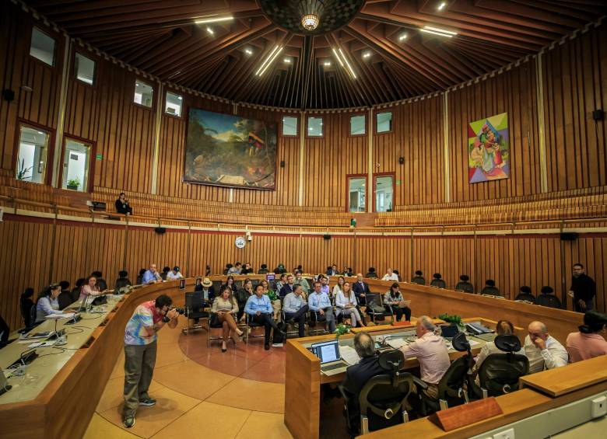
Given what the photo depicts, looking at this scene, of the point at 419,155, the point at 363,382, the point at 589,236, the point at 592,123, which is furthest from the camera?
the point at 419,155

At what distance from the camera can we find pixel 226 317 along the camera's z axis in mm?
6039

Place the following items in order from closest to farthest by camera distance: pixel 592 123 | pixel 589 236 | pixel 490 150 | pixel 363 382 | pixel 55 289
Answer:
pixel 363 382 → pixel 55 289 → pixel 589 236 → pixel 592 123 → pixel 490 150

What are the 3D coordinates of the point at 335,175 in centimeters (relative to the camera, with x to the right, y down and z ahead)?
(150, -211, 1466)

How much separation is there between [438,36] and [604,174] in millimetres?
6010

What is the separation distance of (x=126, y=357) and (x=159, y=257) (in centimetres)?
784

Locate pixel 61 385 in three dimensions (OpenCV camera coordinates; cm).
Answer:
(-174, 119, 221)

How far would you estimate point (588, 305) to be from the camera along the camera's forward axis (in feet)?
20.1

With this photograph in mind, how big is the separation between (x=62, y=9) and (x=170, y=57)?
313cm

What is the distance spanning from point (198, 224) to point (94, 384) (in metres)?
8.88

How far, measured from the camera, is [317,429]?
9.52 ft

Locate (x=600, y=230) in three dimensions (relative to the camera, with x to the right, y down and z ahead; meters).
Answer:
(6.73, 0.25, 6.98)

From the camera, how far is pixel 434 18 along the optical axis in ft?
27.0

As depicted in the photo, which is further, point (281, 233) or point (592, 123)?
point (281, 233)

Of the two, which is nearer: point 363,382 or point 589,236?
point 363,382

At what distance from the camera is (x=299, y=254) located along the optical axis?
1350cm

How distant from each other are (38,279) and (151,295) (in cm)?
242

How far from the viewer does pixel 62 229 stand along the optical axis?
7918 mm

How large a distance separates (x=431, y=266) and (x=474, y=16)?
24.7 feet

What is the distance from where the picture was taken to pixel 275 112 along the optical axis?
15008 mm

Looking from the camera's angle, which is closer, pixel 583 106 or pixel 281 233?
pixel 583 106

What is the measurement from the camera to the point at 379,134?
14.2 metres

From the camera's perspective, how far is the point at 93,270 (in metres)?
8.80
